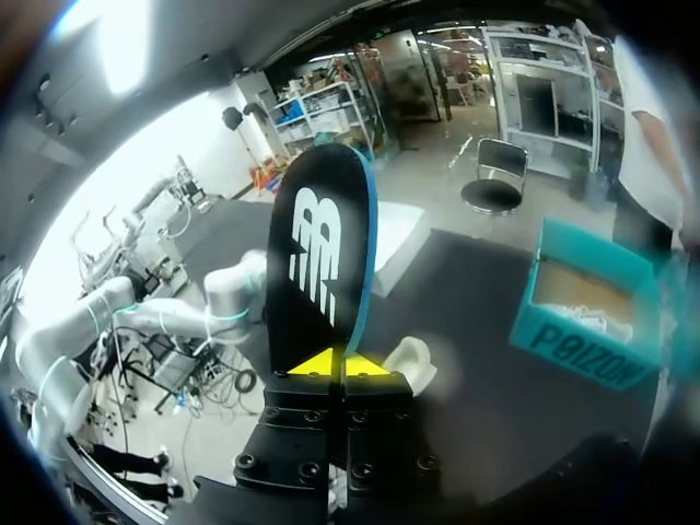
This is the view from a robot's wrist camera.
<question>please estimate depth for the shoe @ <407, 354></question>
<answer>39.9 cm</answer>
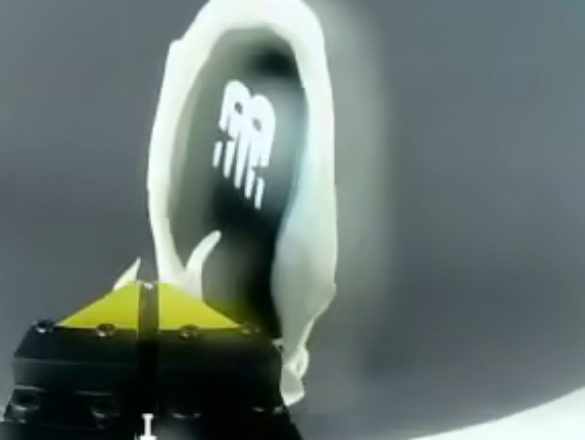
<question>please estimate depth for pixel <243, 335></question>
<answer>9.3 cm</answer>
